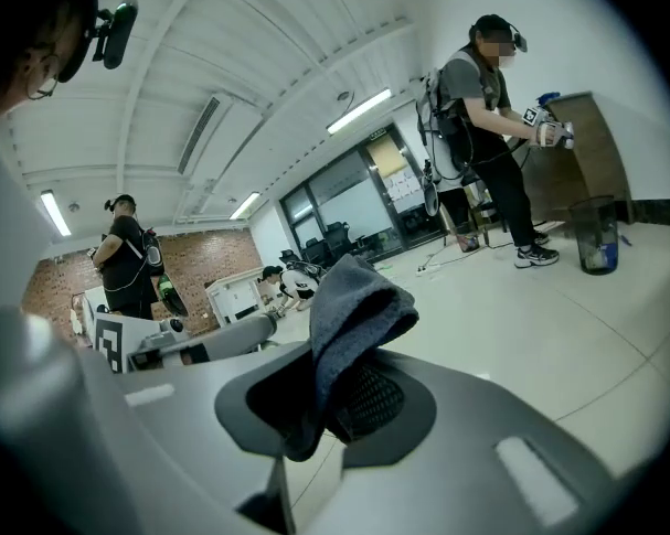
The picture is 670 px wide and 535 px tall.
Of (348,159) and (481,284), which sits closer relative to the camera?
(481,284)

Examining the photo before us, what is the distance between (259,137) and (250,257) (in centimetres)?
323.6

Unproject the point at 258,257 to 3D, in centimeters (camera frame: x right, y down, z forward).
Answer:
(-231.4, -29.6, 479.6)

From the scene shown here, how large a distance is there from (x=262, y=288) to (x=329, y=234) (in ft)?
8.396

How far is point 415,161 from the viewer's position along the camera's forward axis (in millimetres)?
2705

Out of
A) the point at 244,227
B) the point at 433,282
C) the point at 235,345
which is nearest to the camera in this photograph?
the point at 235,345

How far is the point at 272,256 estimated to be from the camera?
4.598 meters

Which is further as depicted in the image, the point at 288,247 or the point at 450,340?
the point at 288,247

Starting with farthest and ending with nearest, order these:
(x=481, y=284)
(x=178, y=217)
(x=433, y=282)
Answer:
1. (x=178, y=217)
2. (x=433, y=282)
3. (x=481, y=284)

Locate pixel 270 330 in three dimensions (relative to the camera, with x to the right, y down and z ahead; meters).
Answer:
(-0.058, 0.057, 0.141)

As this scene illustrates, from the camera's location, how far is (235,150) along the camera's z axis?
2.131 meters

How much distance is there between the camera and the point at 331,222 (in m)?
3.880

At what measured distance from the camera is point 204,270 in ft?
11.162

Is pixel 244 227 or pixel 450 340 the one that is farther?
pixel 244 227

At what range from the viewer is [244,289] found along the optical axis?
3742 millimetres

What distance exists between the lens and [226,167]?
7.926ft

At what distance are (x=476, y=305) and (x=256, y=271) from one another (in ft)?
7.920

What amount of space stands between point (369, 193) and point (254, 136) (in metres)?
2.423

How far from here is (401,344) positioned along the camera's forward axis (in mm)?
627

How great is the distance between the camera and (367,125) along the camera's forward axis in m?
2.667

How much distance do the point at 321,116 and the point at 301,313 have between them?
3266 mm

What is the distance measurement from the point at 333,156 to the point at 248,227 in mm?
3325

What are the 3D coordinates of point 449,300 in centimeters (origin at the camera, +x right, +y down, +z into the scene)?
(59.4, 17.4, 76.3)
